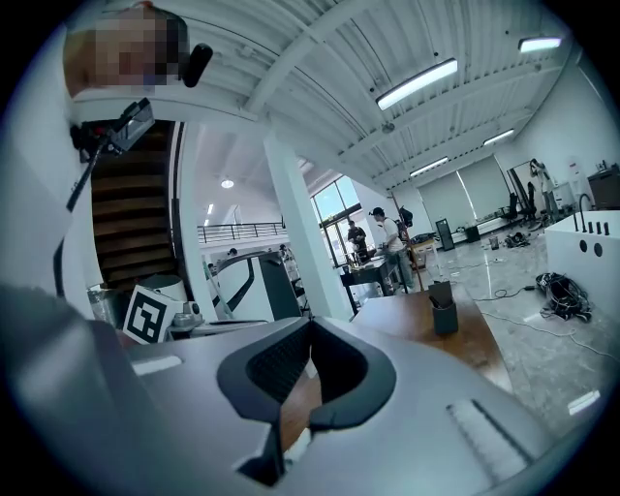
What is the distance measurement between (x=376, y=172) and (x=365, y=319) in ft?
13.61

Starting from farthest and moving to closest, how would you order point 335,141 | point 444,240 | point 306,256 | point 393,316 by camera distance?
point 444,240, point 335,141, point 306,256, point 393,316

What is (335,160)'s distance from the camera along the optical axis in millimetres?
2415

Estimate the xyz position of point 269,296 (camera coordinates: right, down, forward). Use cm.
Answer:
(-39.9, 48.0, 128.2)

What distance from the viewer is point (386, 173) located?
3.69 m

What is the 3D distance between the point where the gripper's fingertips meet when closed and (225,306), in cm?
96.9

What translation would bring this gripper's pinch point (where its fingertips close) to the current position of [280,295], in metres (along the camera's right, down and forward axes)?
(-0.305, 0.437, 1.241)

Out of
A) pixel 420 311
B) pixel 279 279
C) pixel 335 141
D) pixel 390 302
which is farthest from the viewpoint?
pixel 335 141

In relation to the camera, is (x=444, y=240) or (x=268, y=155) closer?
(x=268, y=155)

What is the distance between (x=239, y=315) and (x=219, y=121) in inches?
72.61

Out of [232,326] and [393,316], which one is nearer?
[232,326]

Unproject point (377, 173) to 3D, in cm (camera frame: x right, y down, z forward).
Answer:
(186.1, -206.1, 376.8)

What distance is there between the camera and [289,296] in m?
1.40

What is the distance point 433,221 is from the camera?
401.3cm

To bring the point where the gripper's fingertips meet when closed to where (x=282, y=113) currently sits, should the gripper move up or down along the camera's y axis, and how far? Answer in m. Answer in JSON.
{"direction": "up", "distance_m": 1.705}

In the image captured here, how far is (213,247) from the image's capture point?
5.30m

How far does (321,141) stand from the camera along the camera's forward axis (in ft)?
6.95

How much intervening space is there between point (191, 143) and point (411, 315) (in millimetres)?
1919

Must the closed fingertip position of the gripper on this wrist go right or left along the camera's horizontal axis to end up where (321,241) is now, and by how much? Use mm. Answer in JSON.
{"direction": "right", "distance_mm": 83}

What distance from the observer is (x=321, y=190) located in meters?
7.43

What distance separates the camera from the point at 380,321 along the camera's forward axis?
0.62m

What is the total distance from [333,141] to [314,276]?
229.9 cm

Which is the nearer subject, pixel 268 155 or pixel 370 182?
pixel 268 155

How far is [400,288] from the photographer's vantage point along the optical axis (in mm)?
2102

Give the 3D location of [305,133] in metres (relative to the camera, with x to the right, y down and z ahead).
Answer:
(-0.103, -1.621, 1.806)

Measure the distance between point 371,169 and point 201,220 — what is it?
680.8 cm

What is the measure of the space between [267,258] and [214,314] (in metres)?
0.73
